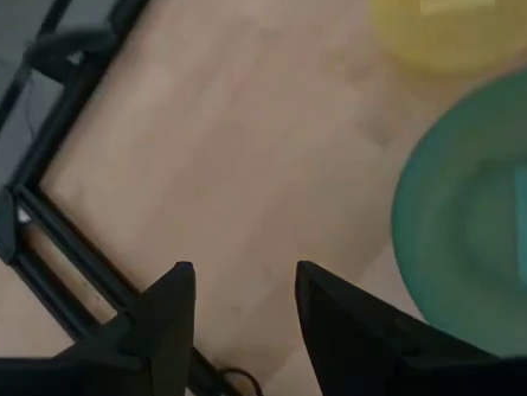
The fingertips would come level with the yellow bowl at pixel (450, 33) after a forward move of 0.201 metres.
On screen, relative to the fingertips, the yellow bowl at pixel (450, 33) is higher.
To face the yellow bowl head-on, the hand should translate 0.157 metres to the right and 0.083 metres up.
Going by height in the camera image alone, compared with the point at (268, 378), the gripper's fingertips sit higher.
